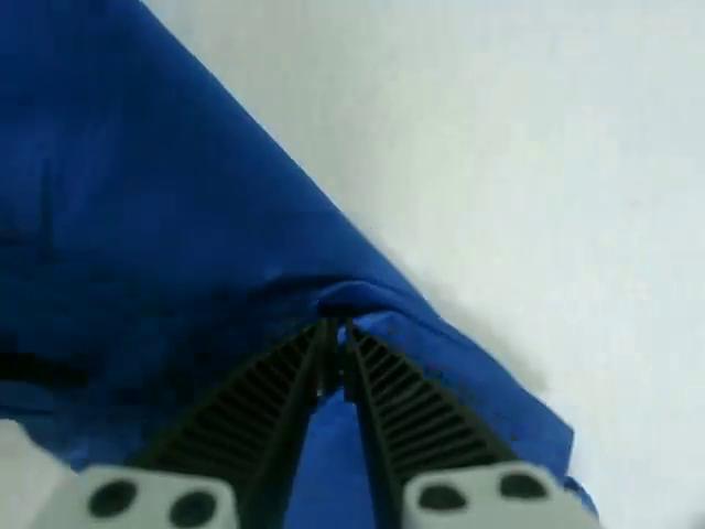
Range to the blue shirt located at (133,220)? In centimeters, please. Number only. 13.9
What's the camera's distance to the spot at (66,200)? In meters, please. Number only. 0.136
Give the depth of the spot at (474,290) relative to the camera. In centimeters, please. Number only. 16.0
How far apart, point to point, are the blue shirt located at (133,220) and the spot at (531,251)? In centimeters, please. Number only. 12.0
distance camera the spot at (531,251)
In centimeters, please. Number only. 16.0
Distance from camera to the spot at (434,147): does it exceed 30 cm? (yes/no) no
